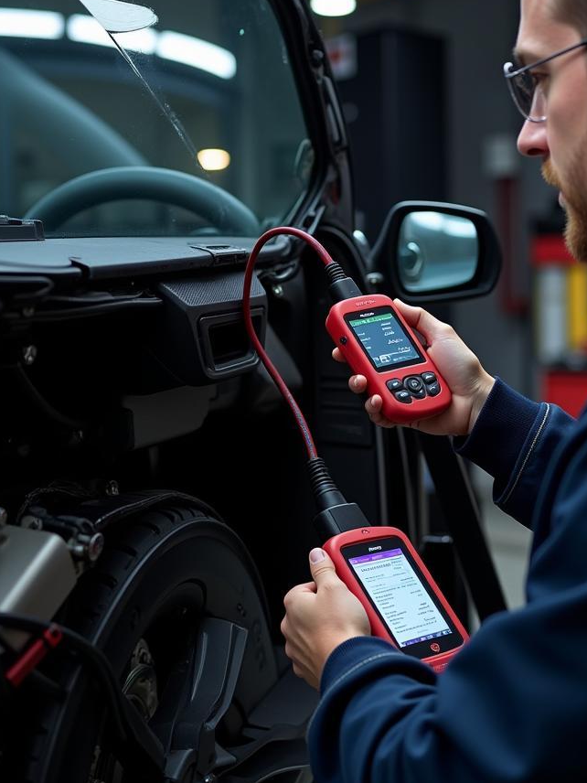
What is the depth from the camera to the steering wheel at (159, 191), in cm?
141.9
